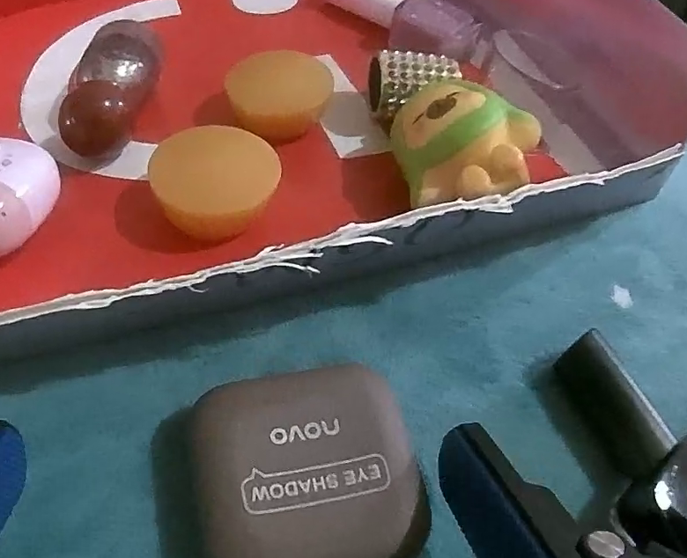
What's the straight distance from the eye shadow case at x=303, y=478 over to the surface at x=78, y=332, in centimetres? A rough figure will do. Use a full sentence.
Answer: The eye shadow case at x=303, y=478 and the surface at x=78, y=332 sit about 6 centimetres from each other.
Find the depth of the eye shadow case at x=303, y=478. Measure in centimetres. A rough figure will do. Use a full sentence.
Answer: The z-distance from the camera to the eye shadow case at x=303, y=478 is 10 centimetres.
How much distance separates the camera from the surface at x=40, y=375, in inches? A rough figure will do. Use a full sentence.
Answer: The camera sees the surface at x=40, y=375 at a depth of 5 inches.
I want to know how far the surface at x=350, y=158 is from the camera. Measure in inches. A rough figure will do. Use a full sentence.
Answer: The z-distance from the camera to the surface at x=350, y=158 is 7 inches.
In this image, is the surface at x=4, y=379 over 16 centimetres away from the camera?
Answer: No.
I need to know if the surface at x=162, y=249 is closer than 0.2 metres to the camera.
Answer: Yes.
